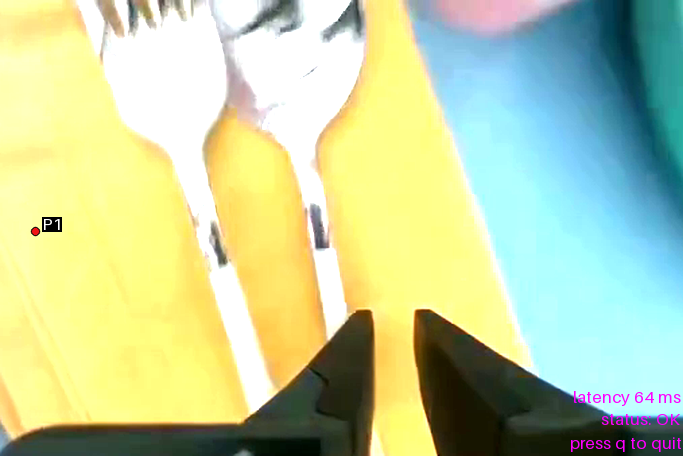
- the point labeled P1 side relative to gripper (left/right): Left.
